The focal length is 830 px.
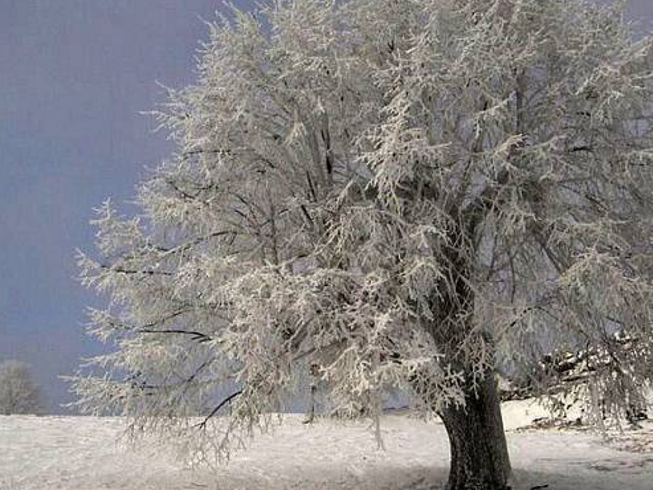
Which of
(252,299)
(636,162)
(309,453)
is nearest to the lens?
(252,299)

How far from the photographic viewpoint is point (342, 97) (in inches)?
423

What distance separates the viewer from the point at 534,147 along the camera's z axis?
9.86 m

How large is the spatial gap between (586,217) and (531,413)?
43.2 feet

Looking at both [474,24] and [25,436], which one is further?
[25,436]

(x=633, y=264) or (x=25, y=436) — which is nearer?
(x=633, y=264)

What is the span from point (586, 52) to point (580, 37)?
0.67 ft

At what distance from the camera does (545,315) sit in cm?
991

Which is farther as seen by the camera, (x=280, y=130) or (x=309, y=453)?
(x=309, y=453)

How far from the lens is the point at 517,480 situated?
41.0 ft

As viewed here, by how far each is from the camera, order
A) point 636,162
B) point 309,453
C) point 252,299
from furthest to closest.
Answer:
point 309,453
point 636,162
point 252,299

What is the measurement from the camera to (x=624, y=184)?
35.1ft

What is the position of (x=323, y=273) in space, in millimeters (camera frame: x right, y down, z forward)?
(-24, 306, 9027)

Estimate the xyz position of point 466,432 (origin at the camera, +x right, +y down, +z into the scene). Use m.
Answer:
(1.91, 2.55, 11.23)

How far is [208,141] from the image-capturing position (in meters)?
10.7

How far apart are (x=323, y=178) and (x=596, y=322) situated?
4.02 meters

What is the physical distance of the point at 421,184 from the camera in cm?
1036

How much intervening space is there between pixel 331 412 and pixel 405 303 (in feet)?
4.84

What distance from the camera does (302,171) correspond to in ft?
36.1

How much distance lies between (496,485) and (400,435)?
824 cm

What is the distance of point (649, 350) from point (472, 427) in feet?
8.50

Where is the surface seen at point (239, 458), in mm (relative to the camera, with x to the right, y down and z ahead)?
(-1581, 3904, 15479)

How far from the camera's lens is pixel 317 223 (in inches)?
406
